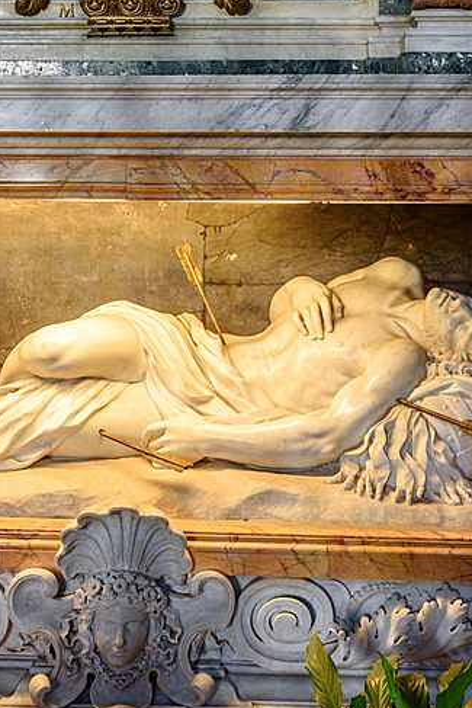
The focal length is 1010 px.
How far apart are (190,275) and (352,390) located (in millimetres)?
845

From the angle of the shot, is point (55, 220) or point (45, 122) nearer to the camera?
point (45, 122)

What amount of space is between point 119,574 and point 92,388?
0.68 m

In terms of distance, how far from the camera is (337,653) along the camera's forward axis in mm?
3218

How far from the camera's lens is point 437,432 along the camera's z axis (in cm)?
334

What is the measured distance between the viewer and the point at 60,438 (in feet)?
11.4

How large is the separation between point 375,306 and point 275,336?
359mm

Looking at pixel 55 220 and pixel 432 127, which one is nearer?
pixel 432 127

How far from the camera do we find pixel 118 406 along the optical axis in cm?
349

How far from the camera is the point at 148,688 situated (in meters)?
3.17

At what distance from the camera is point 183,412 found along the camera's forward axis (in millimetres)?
3447

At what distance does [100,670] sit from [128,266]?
58.1 inches

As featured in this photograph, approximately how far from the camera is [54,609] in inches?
124

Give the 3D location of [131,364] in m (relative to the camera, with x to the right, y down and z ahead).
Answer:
(-0.36, 0.03, 3.48)

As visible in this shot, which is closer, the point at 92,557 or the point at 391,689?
the point at 391,689

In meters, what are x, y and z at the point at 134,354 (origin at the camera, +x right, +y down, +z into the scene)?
(-0.35, 0.00, 3.47)

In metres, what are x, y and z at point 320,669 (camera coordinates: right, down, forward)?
(0.21, 0.79, 2.72)

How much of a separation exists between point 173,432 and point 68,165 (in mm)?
950

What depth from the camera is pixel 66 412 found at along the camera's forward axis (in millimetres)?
3470

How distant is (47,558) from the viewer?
3.19m

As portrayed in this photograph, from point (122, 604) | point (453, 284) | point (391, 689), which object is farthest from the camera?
point (453, 284)

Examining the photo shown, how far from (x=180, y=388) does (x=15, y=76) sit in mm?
1186

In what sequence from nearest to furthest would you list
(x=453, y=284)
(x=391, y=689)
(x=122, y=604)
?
(x=391, y=689) → (x=122, y=604) → (x=453, y=284)
